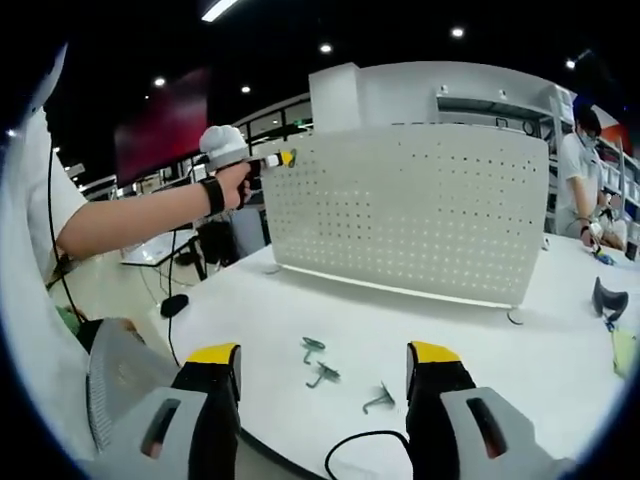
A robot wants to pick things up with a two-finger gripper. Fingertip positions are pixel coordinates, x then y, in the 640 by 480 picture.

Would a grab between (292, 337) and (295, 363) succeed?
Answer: No

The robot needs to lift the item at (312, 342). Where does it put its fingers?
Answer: [[312, 333], [318, 359]]

